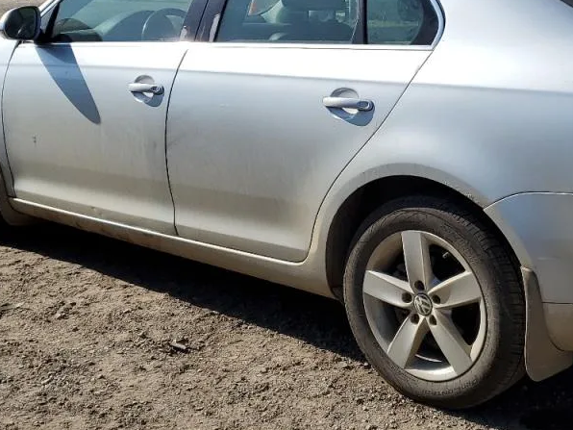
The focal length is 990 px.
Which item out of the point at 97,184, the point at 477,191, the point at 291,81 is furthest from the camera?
the point at 97,184

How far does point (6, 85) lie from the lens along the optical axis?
479 centimetres

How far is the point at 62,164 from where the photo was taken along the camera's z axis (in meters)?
4.53

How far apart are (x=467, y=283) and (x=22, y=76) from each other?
2557mm

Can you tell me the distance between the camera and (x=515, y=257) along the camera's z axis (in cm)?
301

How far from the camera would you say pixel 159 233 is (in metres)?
4.16

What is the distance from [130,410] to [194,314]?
87cm

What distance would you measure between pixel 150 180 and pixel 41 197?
0.84m

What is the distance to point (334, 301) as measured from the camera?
14.5ft

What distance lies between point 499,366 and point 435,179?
0.61m

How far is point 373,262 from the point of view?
3.37m

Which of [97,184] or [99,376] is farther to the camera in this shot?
[97,184]

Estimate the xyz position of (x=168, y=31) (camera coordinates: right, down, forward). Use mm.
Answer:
(-493, -772, 4144)

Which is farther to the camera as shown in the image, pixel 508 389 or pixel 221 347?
pixel 221 347

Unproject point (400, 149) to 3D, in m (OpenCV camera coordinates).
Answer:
(0.37, -0.21, 3.16)

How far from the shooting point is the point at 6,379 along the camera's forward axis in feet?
12.1

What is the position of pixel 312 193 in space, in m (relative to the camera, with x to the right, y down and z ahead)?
(0.09, -0.08, 3.49)

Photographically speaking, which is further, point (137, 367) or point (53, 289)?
point (53, 289)

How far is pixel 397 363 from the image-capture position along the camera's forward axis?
339 cm

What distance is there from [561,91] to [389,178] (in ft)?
2.31

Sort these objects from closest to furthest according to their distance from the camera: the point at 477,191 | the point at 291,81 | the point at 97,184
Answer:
the point at 477,191 < the point at 291,81 < the point at 97,184

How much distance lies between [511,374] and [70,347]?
1.76 meters

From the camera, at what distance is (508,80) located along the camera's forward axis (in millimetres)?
2954
